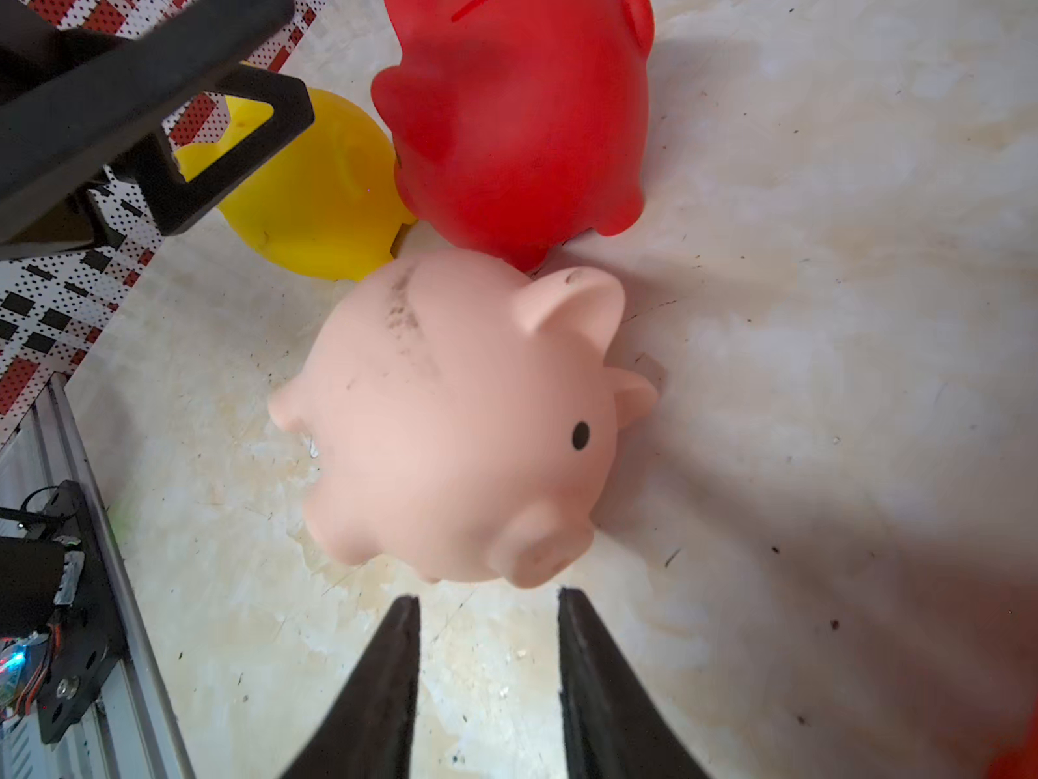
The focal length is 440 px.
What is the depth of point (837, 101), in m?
0.19
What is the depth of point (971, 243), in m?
0.15
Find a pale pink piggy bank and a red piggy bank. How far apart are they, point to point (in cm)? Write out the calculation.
Pale pink piggy bank: at (459, 400), depth ≈ 11.1 cm
Red piggy bank: at (511, 101), depth ≈ 16.1 cm
Difference in the image plane ≈ 10.2 cm
Depth difference = 16.1 - 11.1 = 5.0 cm
Distance = √(difference in the image plane² + depth difference²) = √(10.2² + 5.0²) = 11.4 cm
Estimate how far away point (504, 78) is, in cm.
15.9
